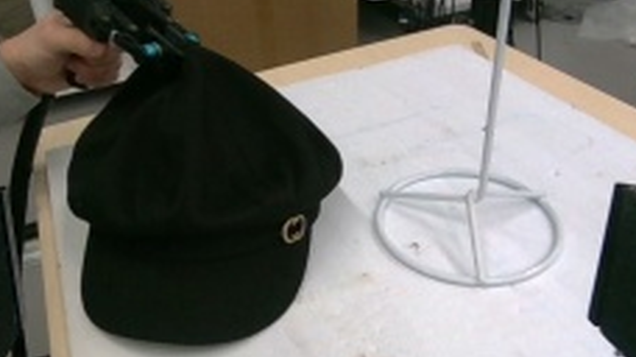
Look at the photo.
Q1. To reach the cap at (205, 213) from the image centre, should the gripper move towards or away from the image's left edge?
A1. towards

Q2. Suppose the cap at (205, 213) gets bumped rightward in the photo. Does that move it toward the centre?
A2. yes

